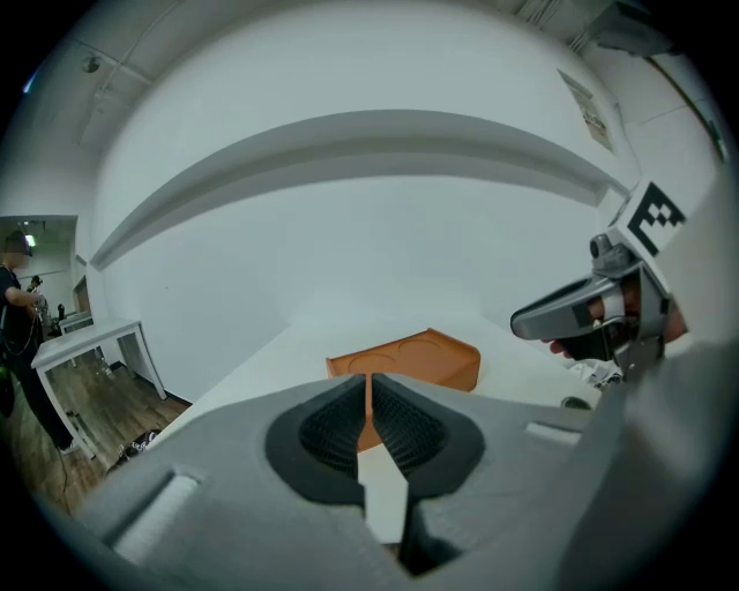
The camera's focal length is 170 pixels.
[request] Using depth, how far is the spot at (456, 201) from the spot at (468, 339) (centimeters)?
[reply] The vector from the spot at (456, 201) to the spot at (468, 339) has a length of 49.0 cm.
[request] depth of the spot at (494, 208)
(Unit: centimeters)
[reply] The camera is separated from the spot at (494, 208) by 55.4 cm.
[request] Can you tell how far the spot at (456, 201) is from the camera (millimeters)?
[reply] In this image, the depth of the spot at (456, 201) is roughly 560 mm.
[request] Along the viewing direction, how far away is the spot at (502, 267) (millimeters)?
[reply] The spot at (502, 267) appears at a camera distance of 593 mm.
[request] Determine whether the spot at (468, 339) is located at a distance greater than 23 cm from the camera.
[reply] Yes
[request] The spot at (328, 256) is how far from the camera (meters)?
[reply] The distance from the camera to the spot at (328, 256) is 0.618 m.
